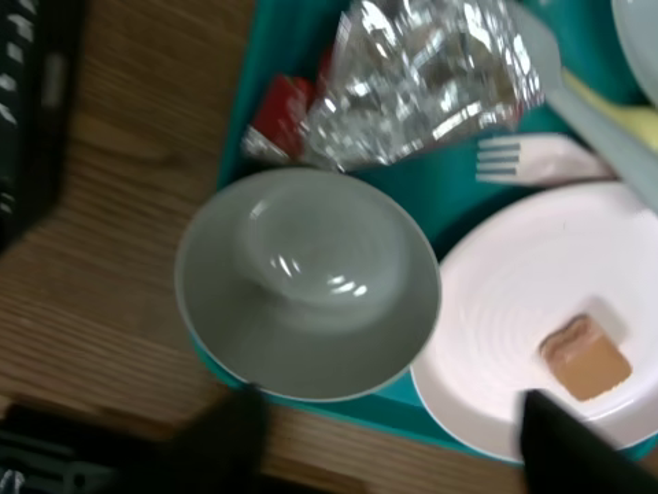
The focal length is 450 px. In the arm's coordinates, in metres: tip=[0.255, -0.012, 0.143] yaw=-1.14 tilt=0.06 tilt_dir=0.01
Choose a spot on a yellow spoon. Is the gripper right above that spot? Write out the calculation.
Yellow spoon: pixel (643, 121)
Where the gripper would land: (385, 212)
Gap right in the picture ~ 0.118 m
Gap up in the picture ~ 0.044 m
Picture right, in the arm's axes = (cos(yaw), sin(yaw)) = (cos(-1.14), sin(-1.14)) = (0.418, -0.909)
Picture up, in the arm's axes = (-sin(yaw), cos(yaw)) = (0.909, 0.418)
Move = gap right * picture right + gap up * picture up = 0.118 * (0.418, -0.909) + 0.044 * (0.909, 0.418) = (0.089, -0.089) m
Target = tip + move = (0.255, -0.012) + (0.089, -0.089) = (0.344, -0.101) m
Distance to move = sqrt(0.089**2 + (-0.089)**2) = 0.126 m
Lined up (within 0.02 m)? 0.126 >= 0.02, so no
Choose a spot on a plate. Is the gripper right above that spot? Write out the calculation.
Plate: pixel (573, 254)
Where the gripper would land: (385, 212)
Gap right in the picture ~ 0.103 m
Gap up in the picture ~ -0.029 m
Picture right, in the arm's axes = (cos(yaw), sin(yaw)) = (cos(-1.14), sin(-1.14)) = (0.418, -0.909)
Picture up, in the arm's axes = (-sin(yaw), cos(yaw)) = (0.909, 0.418)
Move = gap right * picture right + gap up * picture up = 0.103 * (0.418, -0.909) + (-0.029) * (0.909, 0.418) = (0.017, -0.106) m
Target = tip + move = (0.255, -0.012) + (0.017, -0.106) = (0.272, -0.118) m
Distance to move = sqrt(0.017**2 + (-0.106)**2) = 0.107 m
Lined up (within 0.02 m)? 0.107 >= 0.02, so no
